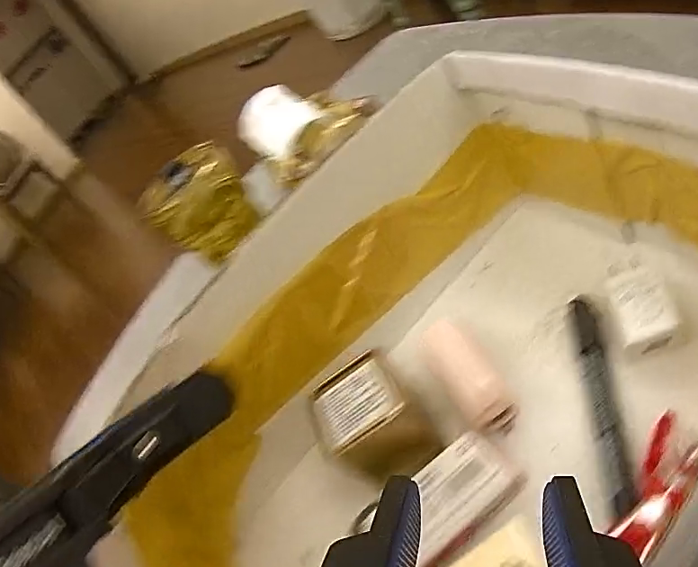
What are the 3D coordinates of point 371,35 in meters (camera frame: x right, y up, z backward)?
(0.048, 1.065, -2.216)

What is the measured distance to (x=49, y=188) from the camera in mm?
3973

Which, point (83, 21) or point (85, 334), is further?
point (83, 21)

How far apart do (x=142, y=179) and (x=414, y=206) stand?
277.3cm

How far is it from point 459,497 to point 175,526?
0.165 m

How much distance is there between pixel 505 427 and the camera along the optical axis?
0.264 metres

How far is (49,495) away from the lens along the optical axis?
0.113 m

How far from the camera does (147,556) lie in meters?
0.244

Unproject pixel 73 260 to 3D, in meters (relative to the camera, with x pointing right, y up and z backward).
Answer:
(-1.521, 0.162, -2.758)

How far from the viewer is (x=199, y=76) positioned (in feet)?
11.778

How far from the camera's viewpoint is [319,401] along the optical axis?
0.915 feet

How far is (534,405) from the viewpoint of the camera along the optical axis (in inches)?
10.36

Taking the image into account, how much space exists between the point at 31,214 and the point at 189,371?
4474 mm

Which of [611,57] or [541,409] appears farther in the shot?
[611,57]

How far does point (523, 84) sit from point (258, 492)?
27.6cm

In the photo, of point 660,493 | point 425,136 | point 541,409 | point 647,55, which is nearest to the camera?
point 660,493

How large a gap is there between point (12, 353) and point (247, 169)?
1842 mm

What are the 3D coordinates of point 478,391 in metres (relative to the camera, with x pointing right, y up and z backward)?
(0.061, -0.051, -0.254)

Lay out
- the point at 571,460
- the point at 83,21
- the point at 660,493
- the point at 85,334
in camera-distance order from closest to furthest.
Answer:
the point at 660,493 < the point at 571,460 < the point at 85,334 < the point at 83,21

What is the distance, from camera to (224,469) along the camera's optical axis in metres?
0.302

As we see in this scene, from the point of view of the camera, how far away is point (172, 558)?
25.9 centimetres

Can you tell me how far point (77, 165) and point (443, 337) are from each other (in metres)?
4.603
